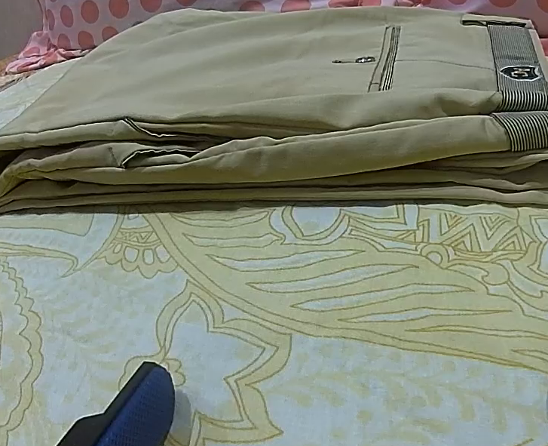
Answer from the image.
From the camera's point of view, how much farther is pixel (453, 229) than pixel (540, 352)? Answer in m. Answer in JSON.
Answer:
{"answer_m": 0.049}
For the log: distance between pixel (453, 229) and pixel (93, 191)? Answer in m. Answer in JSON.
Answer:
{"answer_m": 0.157}
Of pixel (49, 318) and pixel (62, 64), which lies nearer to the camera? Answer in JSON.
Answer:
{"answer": "pixel (49, 318)"}
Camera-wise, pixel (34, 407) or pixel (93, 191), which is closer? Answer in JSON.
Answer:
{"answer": "pixel (34, 407)"}
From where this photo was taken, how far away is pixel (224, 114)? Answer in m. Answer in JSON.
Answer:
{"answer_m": 0.185}
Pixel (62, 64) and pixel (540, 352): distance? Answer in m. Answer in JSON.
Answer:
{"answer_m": 0.542}
